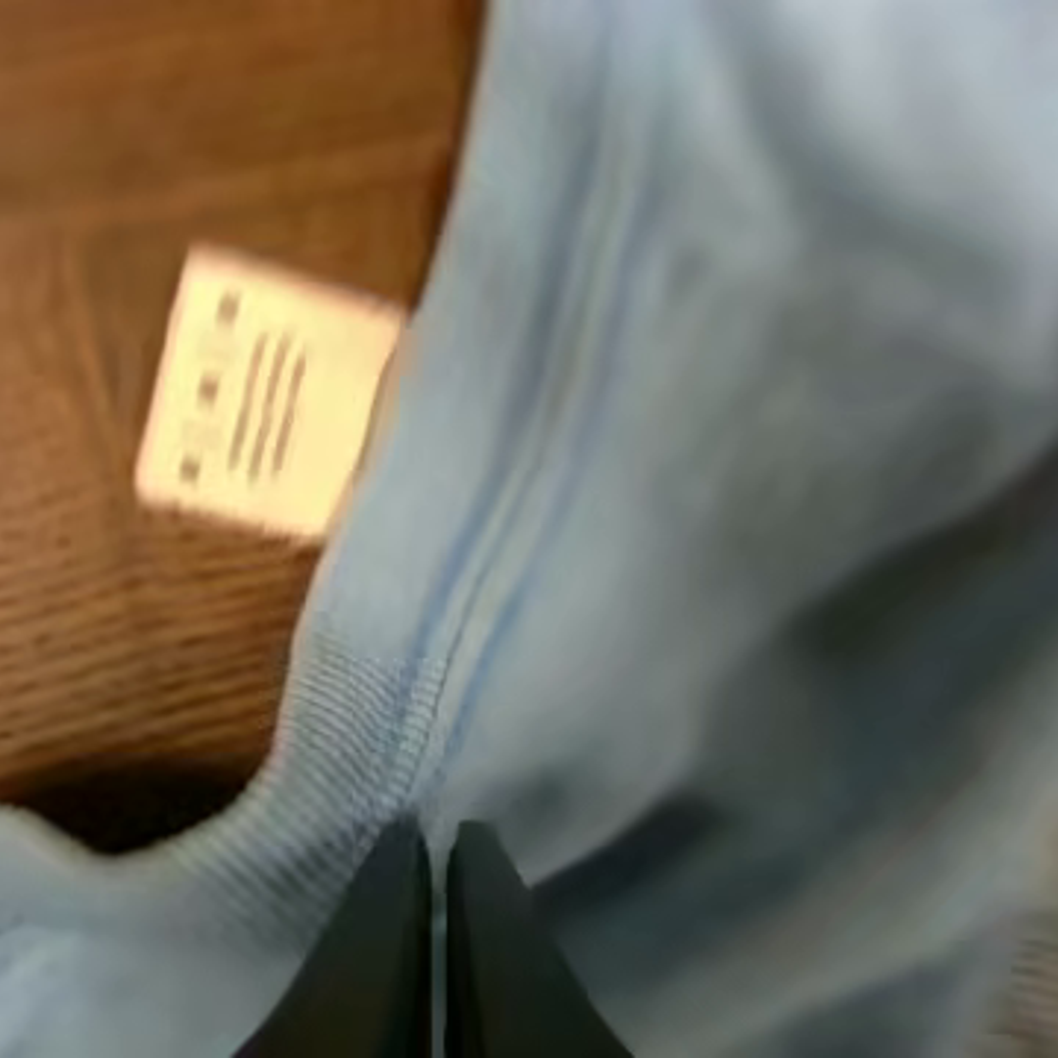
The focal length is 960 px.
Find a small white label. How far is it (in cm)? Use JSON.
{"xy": [280, 342], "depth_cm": 10.3}
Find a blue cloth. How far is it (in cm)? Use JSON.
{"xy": [847, 598], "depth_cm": 11.9}
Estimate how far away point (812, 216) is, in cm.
11.1
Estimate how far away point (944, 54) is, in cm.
11.1
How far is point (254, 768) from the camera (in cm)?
10.7
